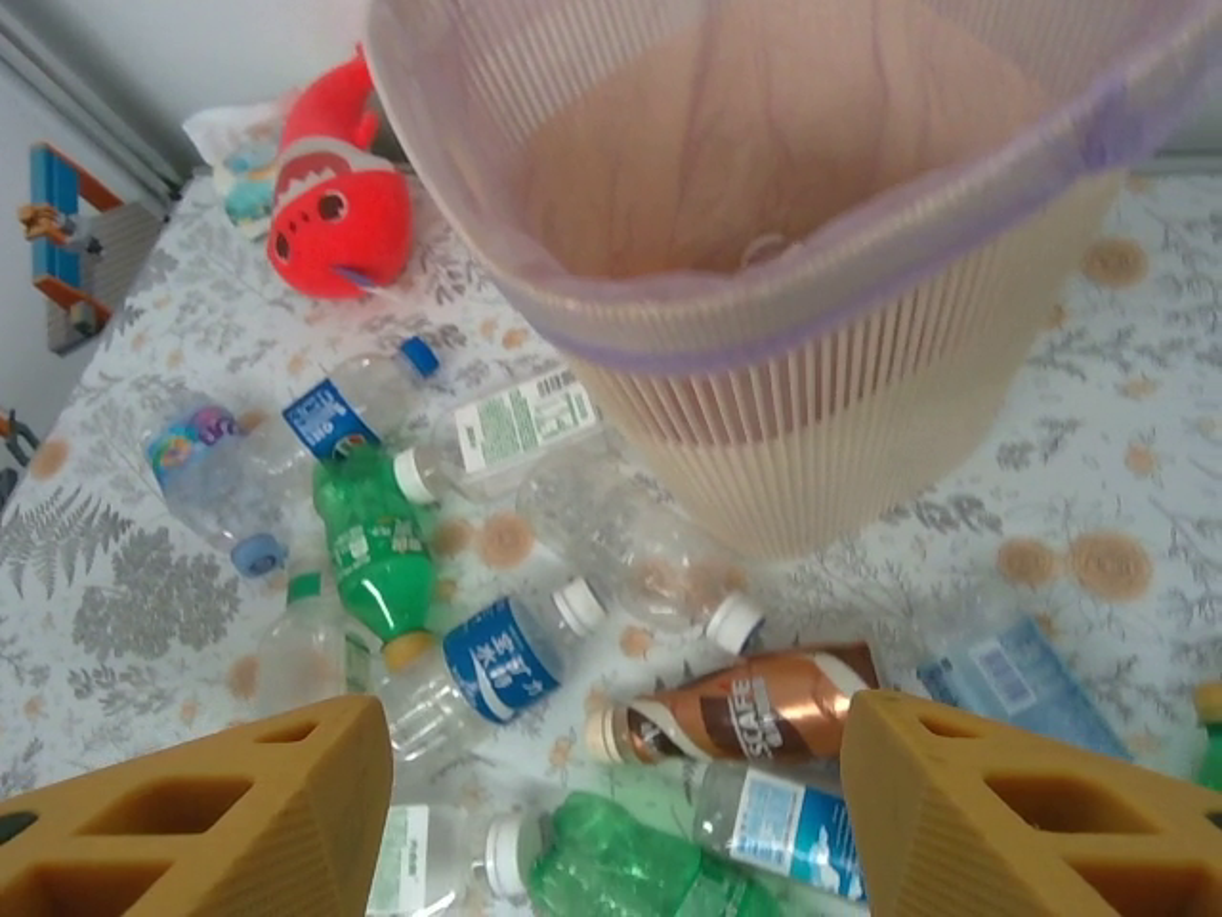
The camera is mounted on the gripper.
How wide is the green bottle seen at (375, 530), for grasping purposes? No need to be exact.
61 millimetres
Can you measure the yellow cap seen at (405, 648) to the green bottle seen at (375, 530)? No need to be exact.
77 millimetres
